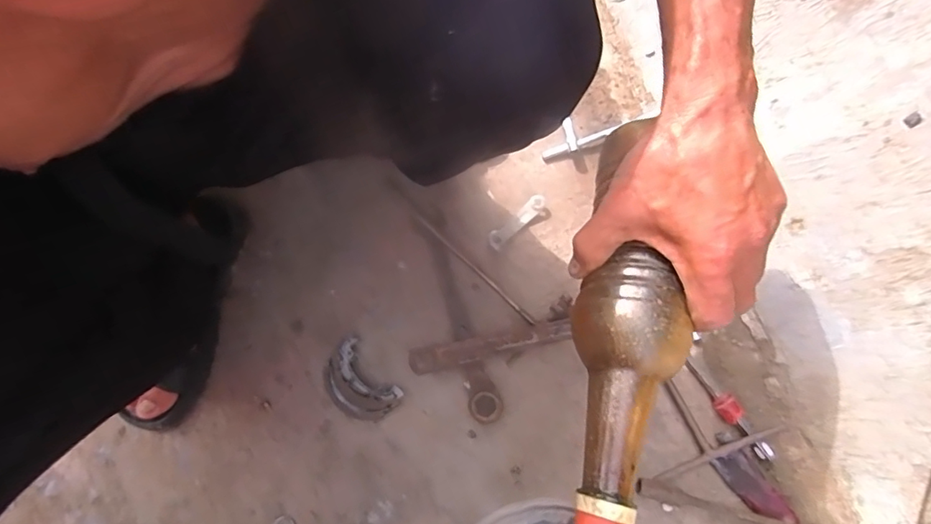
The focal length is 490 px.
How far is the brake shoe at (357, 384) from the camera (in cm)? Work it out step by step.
Edge pixels: (331, 353), (386, 416)
True size across the line of sight: about 9.8 cm
Size in pixels = sqrt((386 - 331)^2 + (416 - 353)^2) = 84 px
Depth = focal length * true size / size in pixels = 490 * 9.8 / 84 = 57.2 cm
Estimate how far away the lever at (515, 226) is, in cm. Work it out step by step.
Edge pixels: (489, 243), (545, 202)
True size across the line of sight: about 9.1 cm
Size in pixels = sqrt((545 - 489)^2 + (243 - 202)^2) = 69 px
Depth = focal length * true size / size in pixels = 490 * 9.1 / 69 = 64.6 cm
